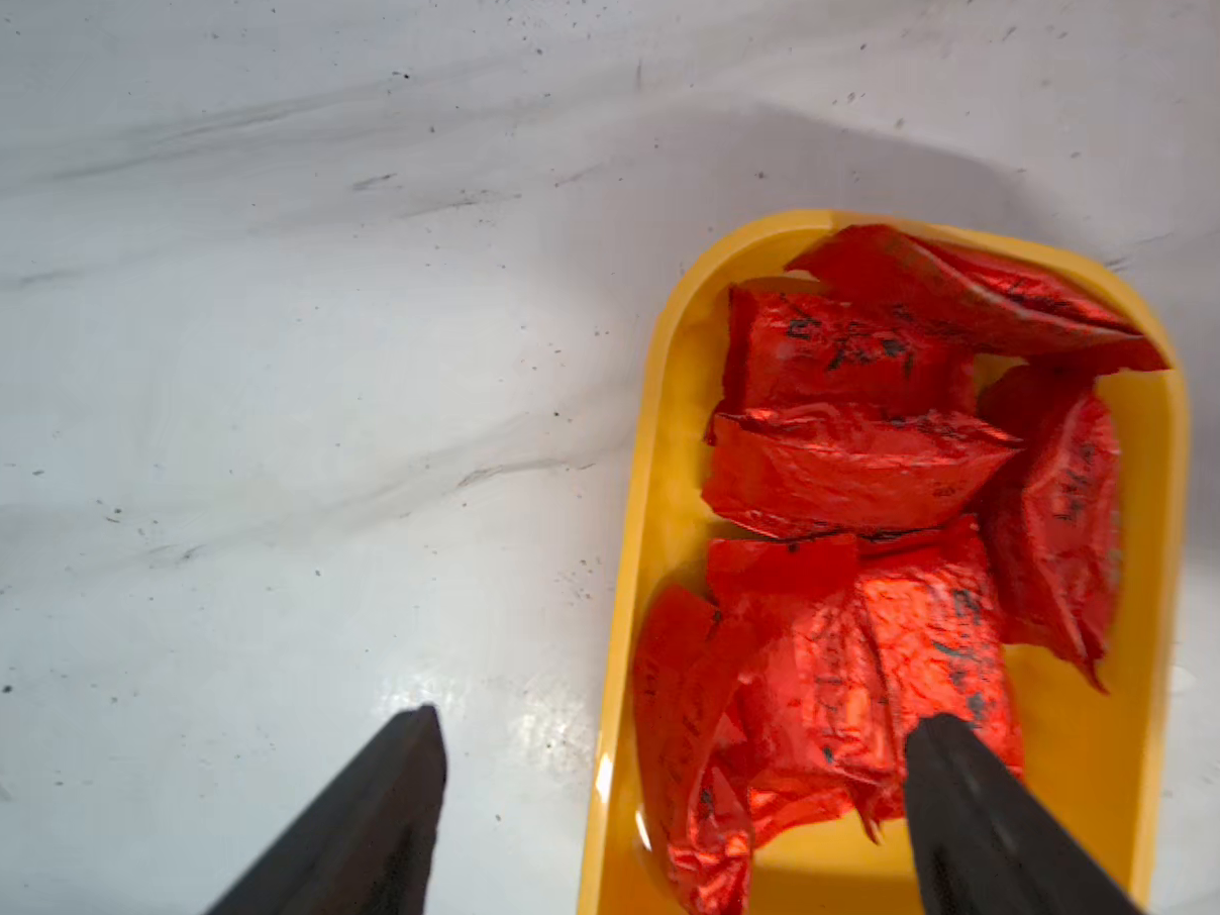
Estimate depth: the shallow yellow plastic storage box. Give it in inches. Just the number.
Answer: 10.0
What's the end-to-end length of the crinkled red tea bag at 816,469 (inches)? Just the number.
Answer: 3.5
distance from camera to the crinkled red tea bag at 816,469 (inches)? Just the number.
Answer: 8.2
